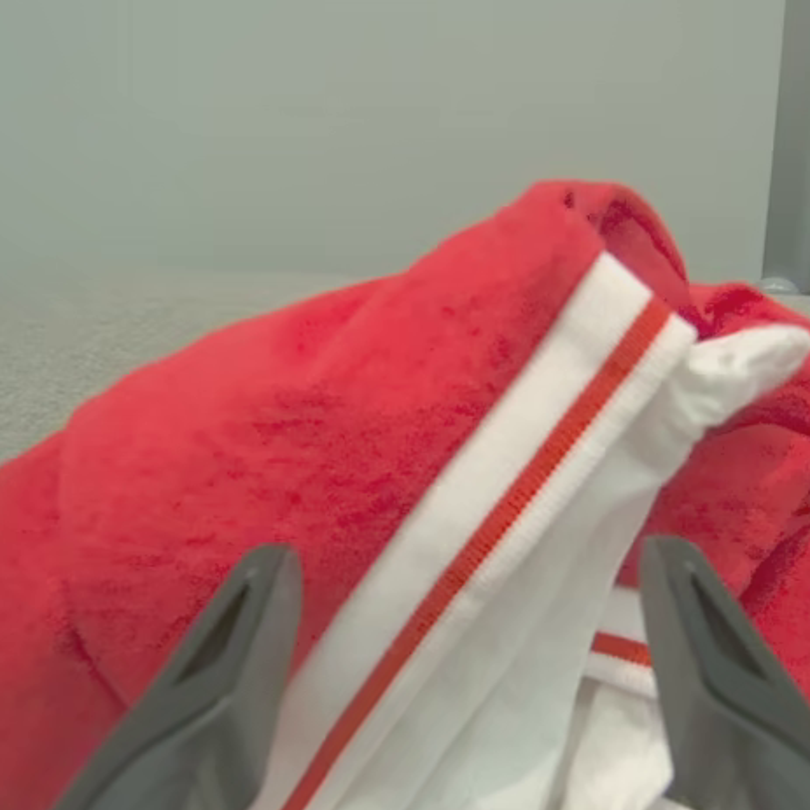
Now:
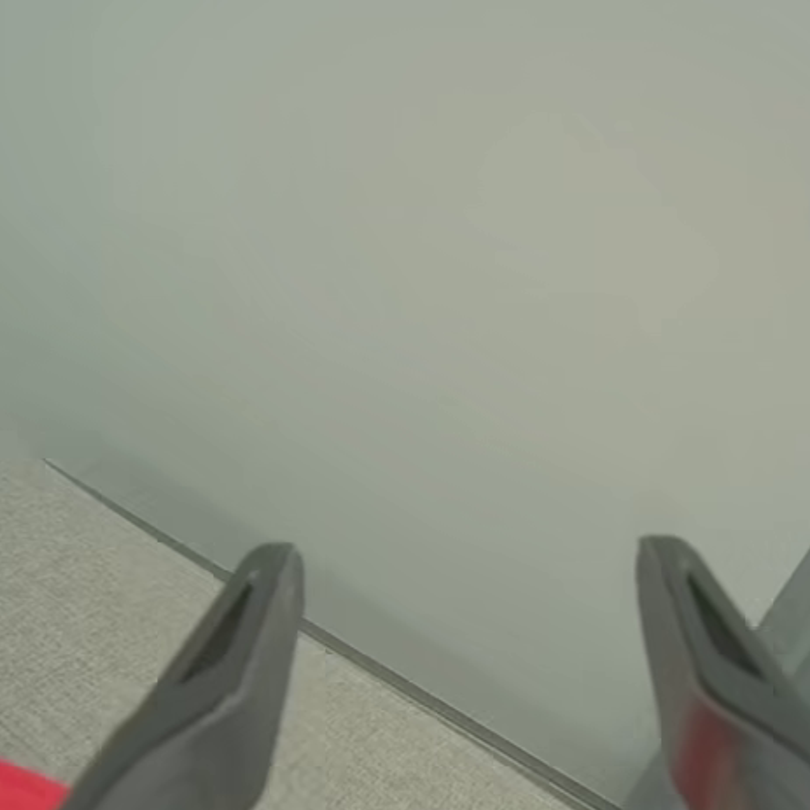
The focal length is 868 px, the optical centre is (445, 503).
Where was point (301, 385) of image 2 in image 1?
[346, 228]
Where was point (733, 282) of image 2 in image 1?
out of view
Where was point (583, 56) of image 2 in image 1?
out of view
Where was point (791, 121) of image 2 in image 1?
out of view
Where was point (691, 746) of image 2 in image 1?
on the gripper
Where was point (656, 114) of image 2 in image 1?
out of view
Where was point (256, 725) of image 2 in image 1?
on the gripper
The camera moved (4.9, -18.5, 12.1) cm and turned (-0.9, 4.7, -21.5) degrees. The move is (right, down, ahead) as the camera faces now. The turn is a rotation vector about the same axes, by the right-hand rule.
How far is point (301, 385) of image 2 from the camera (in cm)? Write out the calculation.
In image 1: (346, 228)
Lens distortion: small
Corrected for the turn = (346, 228) rotated by (0.9, -4.7, 21.5) degrees = (386, 180)
Parallax in y = 180 - 385 = -205 px
Pixels from centre = 180 - 503 = -323 px
Depth = (focal length * move down - pixels from centre * move ahead) / parallax = (868 * (-18.5) - (-323) * 12.1) / (-205) = (-16058 - (-3908.3)) / (-205) = -12149.7 / (-205) = 59.3 cm
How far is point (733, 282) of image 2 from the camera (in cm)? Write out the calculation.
In image 1: out of view, so can't triangulate
Depth by eye: about 43.0 cm
